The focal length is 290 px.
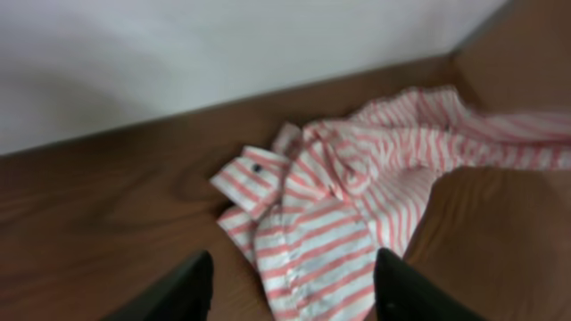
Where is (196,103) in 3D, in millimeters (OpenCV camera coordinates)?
(-129, -81, 408)

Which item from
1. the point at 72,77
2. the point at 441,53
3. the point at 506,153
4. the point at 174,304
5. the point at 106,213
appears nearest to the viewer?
the point at 174,304

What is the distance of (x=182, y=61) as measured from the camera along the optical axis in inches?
12.71

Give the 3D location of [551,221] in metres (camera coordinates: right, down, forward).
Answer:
(0.597, 0.137, 0.649)

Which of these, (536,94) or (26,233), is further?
(536,94)

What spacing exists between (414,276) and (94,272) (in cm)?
33.0

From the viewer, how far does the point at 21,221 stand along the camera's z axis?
289 millimetres

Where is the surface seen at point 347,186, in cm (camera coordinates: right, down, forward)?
(7.5, 3.2, 36.5)

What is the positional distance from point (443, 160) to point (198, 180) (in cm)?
43.0

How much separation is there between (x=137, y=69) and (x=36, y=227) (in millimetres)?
192

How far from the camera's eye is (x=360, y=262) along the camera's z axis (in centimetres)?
35.1

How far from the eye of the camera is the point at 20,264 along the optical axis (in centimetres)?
27.5

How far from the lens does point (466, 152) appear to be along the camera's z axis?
19.99 inches

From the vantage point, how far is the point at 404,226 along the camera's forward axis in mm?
403

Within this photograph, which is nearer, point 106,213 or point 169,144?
point 106,213

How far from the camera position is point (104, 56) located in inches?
10.47

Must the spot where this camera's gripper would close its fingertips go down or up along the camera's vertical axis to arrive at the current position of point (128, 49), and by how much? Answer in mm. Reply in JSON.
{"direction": "up", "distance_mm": 140}

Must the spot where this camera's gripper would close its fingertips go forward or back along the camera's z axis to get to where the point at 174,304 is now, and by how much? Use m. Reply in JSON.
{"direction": "back", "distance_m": 0.029}

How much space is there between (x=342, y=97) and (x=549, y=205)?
0.57 meters

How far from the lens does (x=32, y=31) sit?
217 millimetres

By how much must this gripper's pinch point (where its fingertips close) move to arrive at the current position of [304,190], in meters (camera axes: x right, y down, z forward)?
(0.021, 0.002, 0.260)

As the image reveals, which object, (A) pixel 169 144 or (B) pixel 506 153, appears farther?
(B) pixel 506 153

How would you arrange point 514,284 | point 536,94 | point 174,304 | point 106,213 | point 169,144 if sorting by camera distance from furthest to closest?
point 536,94, point 514,284, point 169,144, point 106,213, point 174,304

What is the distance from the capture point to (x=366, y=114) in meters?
0.53

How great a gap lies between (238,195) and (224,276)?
0.10 meters

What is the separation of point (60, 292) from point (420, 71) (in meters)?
0.78

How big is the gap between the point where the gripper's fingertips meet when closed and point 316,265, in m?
0.26
